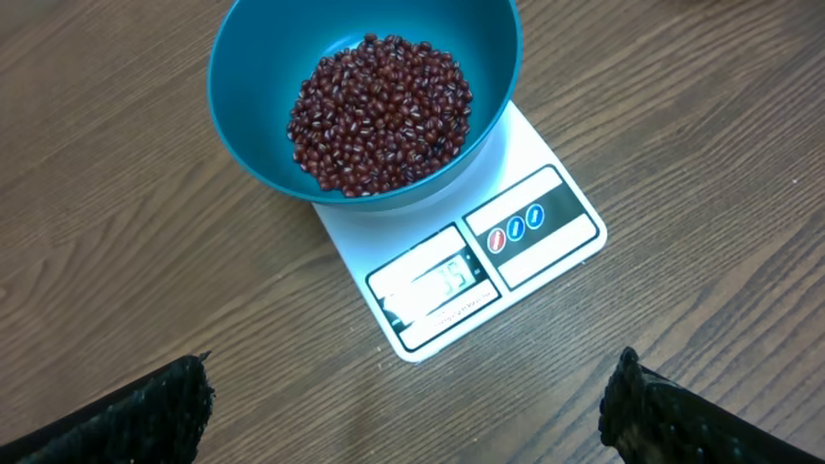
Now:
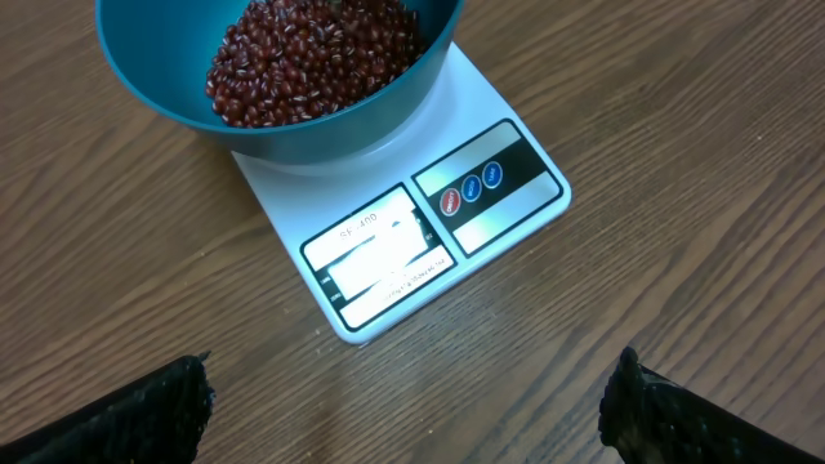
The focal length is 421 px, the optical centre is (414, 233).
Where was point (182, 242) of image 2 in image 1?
[263, 266]
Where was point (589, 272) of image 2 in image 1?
[621, 305]
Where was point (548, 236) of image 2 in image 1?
[584, 271]
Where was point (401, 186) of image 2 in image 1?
[453, 225]
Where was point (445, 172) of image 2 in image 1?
[492, 213]
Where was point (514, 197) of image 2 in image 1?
[555, 237]
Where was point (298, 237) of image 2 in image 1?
[363, 269]
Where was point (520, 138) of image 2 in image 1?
[561, 182]
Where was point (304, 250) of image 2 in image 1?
[369, 280]
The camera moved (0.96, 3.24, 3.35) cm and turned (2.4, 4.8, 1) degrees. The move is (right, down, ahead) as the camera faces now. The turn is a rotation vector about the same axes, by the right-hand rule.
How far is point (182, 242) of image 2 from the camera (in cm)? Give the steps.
Match in image 1: (263, 266)
Lens distortion: small
With the camera's turn undone = (263, 266) rotated by (-2.4, -4.8, -1) degrees = (222, 288)
Parallax in y = 288 - 242 = 46 px
Pixels from centre = 288 - 233 = 55 px
Depth = (focal length · move down - pixels from centre · move ahead) / parallax = (421 · 3.24 - 55 · 3.35) / 46 = (1364.04 - 184.25) / 46 = 1179.79 / 46 = 25.6 cm
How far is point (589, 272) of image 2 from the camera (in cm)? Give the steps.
Match in image 1: (621, 305)
Lens distortion: small
With the camera's turn undone = (621, 305) rotated by (-2.4, -4.8, -1) degrees = (582, 317)
Parallax in y = 317 - 272 = 45 px
Pixels from centre = 317 - 233 = 84 px
Depth = (focal length · move down - pixels from centre · move ahead) / parallax = (421 · 3.24 - 84 · 3.35) / 45 = (1364.04 - 281.4) / 45 = 1082.64 / 45 = 24.1 cm
